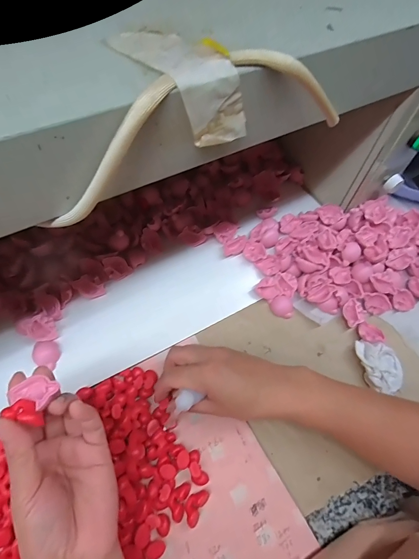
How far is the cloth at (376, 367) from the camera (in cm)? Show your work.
Edges: (373, 343), (392, 395)
True size: about 6.7 cm
Size in pixels = sqrt((392 - 373)^2 + (395 - 343)^2) = 55 px
Focal length: about 310 px
Depth = focal length * true size / size in pixels = 310 * 6.7 / 55 = 37.8 cm
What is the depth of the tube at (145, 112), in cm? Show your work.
Edges: (39, 224), (336, 112)
True size: about 20.9 cm
Size in pixels = sqrt((336 - 39)^2 + (224 - 112)^2) = 317 px
Depth = focal length * true size / size in pixels = 310 * 20.9 / 317 = 20.4 cm
